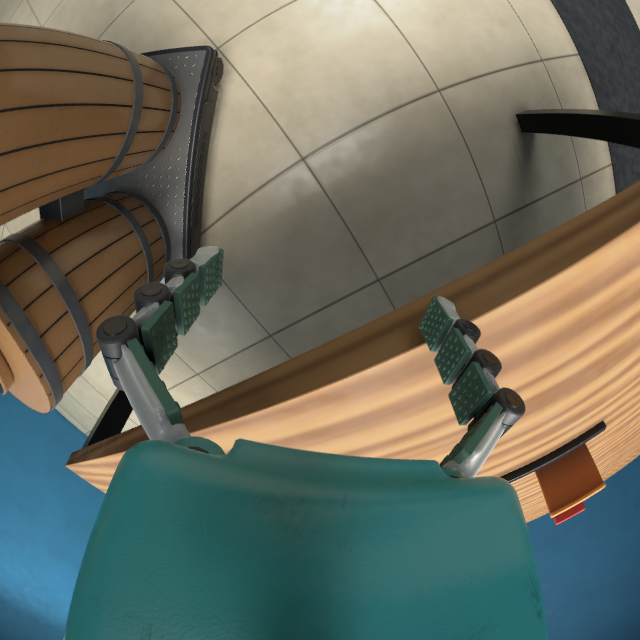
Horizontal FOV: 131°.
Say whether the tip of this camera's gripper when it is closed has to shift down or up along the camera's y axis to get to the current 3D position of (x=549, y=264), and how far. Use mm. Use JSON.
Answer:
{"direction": "up", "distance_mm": 21}

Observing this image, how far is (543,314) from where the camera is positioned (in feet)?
0.494

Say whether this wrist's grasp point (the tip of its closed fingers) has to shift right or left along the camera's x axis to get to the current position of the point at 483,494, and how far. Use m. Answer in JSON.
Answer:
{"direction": "right", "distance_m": 0.028}

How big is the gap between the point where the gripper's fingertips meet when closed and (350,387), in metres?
0.079

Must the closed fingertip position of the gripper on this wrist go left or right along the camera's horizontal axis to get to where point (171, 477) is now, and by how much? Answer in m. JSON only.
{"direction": "left", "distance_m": 0.027}

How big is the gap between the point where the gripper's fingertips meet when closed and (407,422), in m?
0.141

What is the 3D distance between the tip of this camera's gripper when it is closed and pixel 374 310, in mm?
947

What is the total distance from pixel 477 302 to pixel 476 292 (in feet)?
0.035

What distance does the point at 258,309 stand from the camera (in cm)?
108.8

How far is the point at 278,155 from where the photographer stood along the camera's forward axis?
760 mm

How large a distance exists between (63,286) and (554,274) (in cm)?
67.0

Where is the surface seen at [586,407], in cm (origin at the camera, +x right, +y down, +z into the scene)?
(33.0, 10.8, 22.0)

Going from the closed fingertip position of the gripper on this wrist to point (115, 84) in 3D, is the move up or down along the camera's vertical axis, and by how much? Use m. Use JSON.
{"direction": "up", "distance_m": 0.413}

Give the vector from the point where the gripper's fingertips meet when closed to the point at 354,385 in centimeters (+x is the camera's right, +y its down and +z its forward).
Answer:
(2.0, 6.3, 4.1)

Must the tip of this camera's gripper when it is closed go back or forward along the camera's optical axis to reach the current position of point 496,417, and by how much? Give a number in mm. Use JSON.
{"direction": "back", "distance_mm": 70}

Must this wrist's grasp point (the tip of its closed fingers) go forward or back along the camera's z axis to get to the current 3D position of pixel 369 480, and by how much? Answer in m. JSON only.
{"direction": "back", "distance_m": 0.105}

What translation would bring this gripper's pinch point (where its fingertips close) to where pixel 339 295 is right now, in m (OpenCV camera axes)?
(0.069, -0.075, 0.892)

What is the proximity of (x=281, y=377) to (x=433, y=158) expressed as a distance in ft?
2.806

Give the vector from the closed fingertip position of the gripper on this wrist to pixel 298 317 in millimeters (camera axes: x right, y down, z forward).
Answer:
(-90, 7, 954)

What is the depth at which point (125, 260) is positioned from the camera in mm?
543
